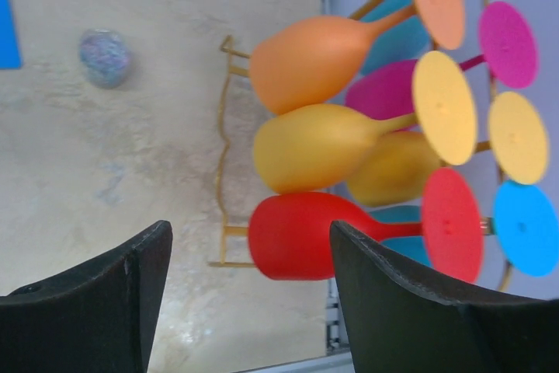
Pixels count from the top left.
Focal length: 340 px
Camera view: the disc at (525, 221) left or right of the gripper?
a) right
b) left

a

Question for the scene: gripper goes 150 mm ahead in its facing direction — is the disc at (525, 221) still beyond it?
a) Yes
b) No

b

